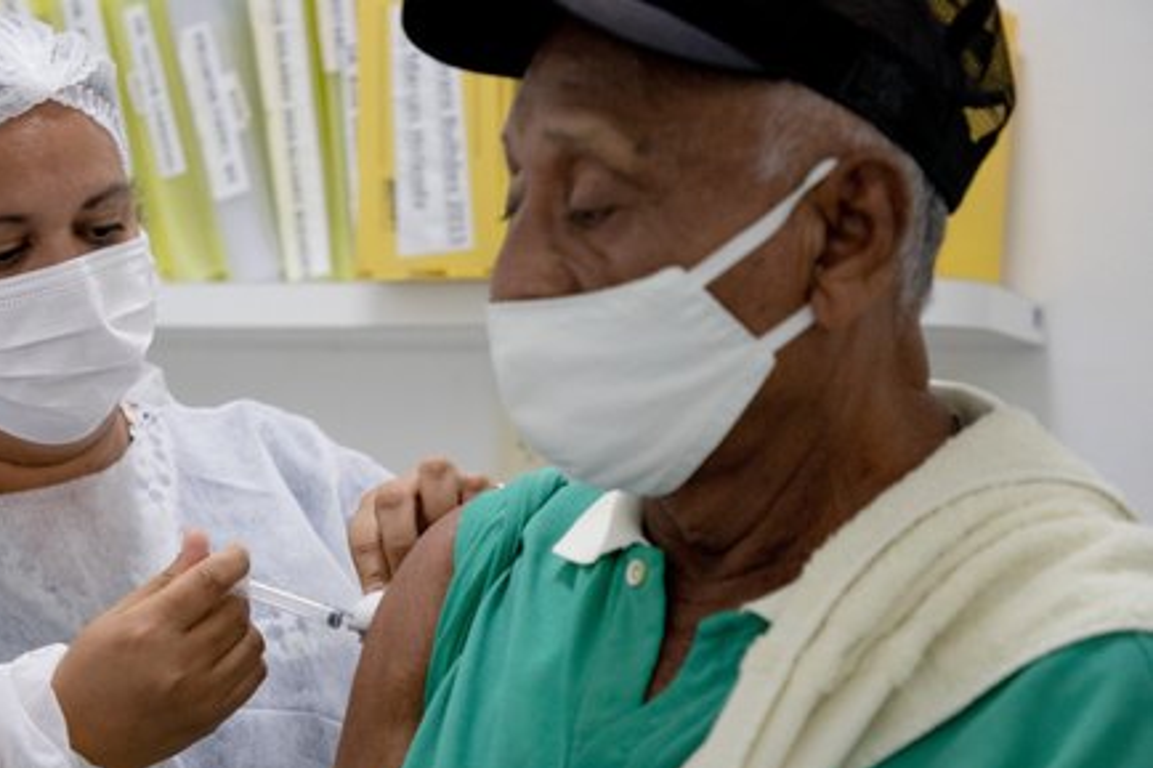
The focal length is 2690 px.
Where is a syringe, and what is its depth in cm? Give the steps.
Location: (304, 607)
Endpoints: (243, 585), (365, 628)
Size in pixels = √((365 − 243)² + (628 − 585)²) = 129 px
True size ≈ 7.5 cm
Depth = focal length × true size ÷ size in pixels = 2690 × 7.5 ÷ 129 = 156.4 cm
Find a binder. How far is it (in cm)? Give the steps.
Location: (981, 211)
Endpoints: (968, 280), (1013, 14)
Size in pixels = √((1013 − 968)² + (280 − 14)²) = 270 px
True size ≈ 18.9 cm
Depth = focal length × true size ÷ size in pixels = 2690 × 18.9 ÷ 270 = 188.3 cm
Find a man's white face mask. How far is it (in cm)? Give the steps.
Location: (638, 368)
Endpoints: (522, 434), (835, 163)
Size in pixels = √((835 − 522)² + (434 − 163)²) = 414 px
True size ≈ 17.8 cm
Depth = focal length × true size ÷ size in pixels = 2690 × 17.8 ÷ 414 = 115.7 cm
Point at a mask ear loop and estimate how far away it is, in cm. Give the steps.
Location: (758, 240)
Endpoints: (761, 346), (822, 160)
Size in pixels = √((822 − 761)² + (346 − 160)²) = 196 px
True size ≈ 8.2 cm
Depth = focal length × true size ÷ size in pixels = 2690 × 8.2 ÷ 196 = 112.5 cm
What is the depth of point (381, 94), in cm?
188.2
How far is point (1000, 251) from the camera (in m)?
1.91
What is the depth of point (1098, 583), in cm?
109.0
